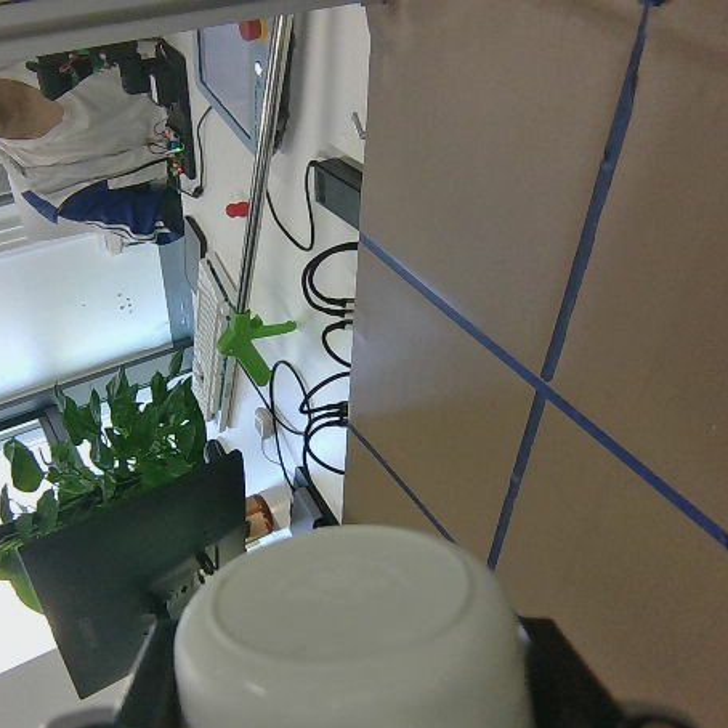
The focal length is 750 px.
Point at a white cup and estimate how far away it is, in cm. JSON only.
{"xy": [348, 648], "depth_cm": 11.2}
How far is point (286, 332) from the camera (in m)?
1.07
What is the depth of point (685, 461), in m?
0.44
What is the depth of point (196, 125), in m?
1.15
